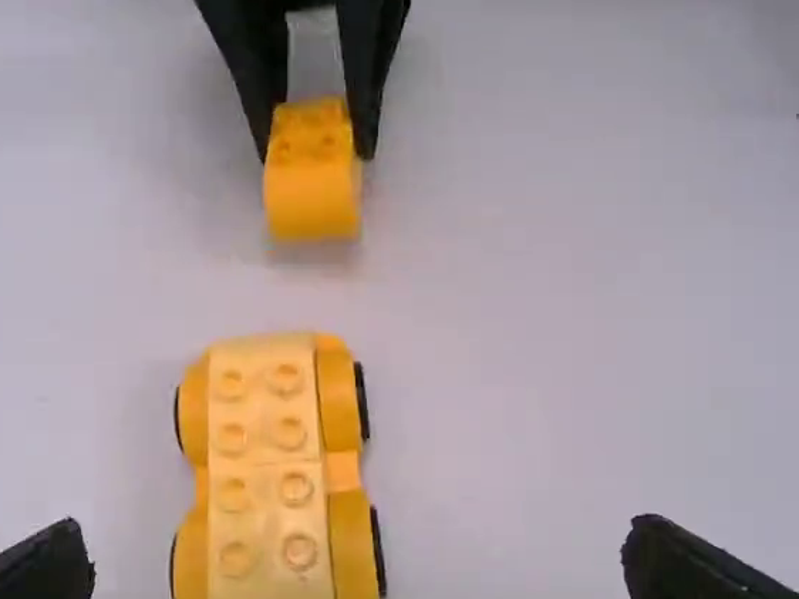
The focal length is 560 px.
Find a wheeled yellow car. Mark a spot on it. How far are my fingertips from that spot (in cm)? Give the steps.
Where the fingertips would meet: pixel (359, 548), depth: about 9.5 cm
Wheeled yellow car: pixel (270, 498), depth: about 15.0 cm
Forward = object depth - fingertip depth = 15.0 - 9.5 = 5.5 cm
Right of the fingertips: about -2.4 cm
Down from the fingertips: about 0.7 cm
Straight-line distance = sqrt(forward^2 + right^2 + down^2) = sqrt(5.5^2 + (-2.4)^2 + 0.7^2) = 6.0 cm
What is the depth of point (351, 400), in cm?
16.6
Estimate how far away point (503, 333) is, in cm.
21.3
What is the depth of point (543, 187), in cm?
24.2
